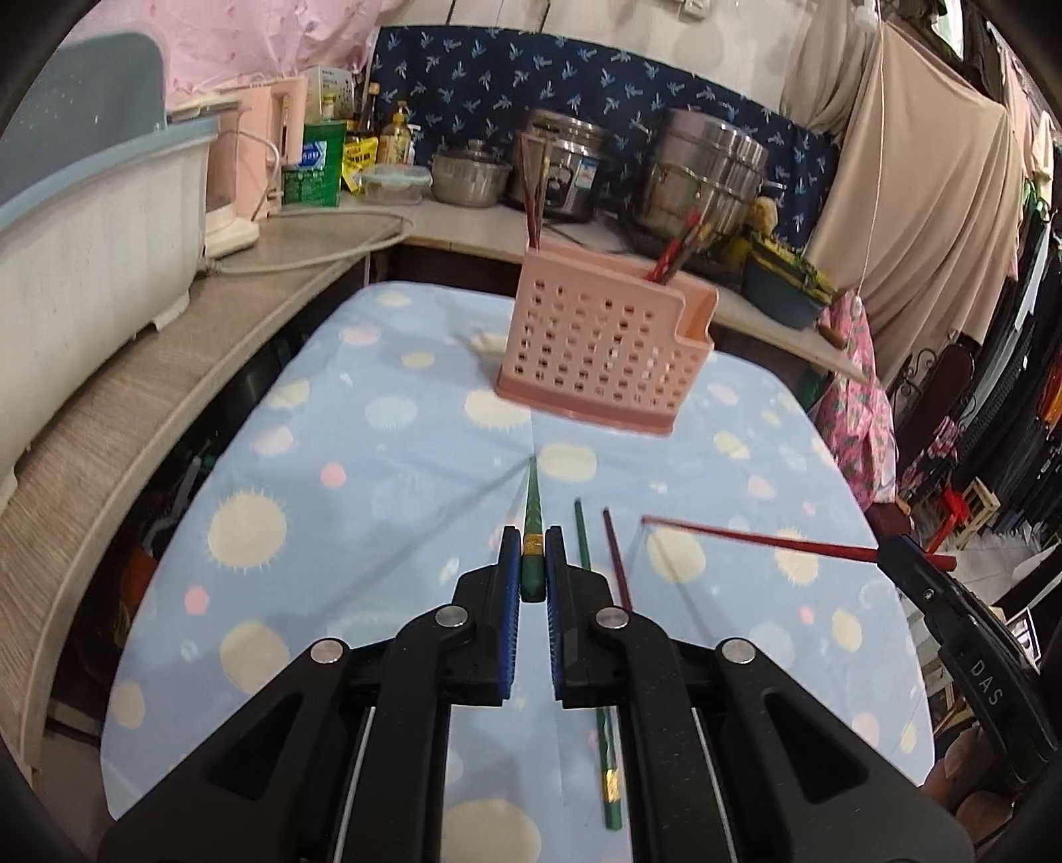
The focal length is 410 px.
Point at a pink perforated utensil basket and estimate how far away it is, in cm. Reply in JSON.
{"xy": [606, 346], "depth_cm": 34.2}
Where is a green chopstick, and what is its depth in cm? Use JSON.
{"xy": [606, 717], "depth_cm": 19.1}
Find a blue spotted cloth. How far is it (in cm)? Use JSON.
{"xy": [466, 82], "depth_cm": 83.6}
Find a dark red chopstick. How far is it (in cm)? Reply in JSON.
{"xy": [713, 532], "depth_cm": 31.7}
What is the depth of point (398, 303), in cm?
48.8
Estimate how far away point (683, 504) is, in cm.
33.4
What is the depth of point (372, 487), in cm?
28.0
